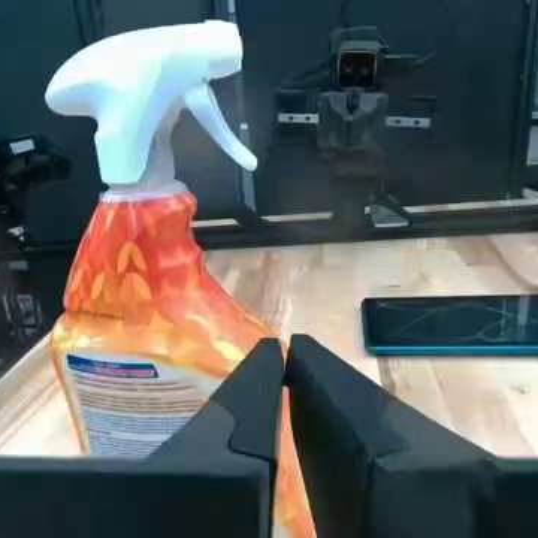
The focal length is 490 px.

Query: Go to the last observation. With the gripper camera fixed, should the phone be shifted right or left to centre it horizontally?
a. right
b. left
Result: b
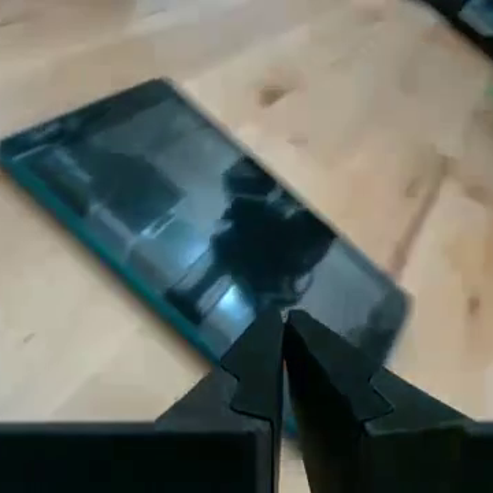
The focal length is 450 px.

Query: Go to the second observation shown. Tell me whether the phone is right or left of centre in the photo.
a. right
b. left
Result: b
